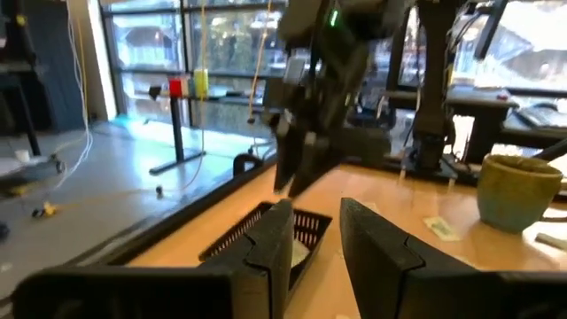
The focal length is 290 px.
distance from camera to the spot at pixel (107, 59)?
About 4132 mm.

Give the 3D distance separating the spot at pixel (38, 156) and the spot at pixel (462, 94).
About 3530 mm.

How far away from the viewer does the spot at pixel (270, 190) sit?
About 603 mm.

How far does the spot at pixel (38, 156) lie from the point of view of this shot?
About 2775 mm.

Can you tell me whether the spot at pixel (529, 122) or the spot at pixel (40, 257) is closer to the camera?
The spot at pixel (529, 122).

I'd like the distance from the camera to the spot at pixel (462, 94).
About 1052 mm.

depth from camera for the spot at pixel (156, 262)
About 382 mm.

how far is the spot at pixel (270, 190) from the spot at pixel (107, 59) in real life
About 4630 mm.

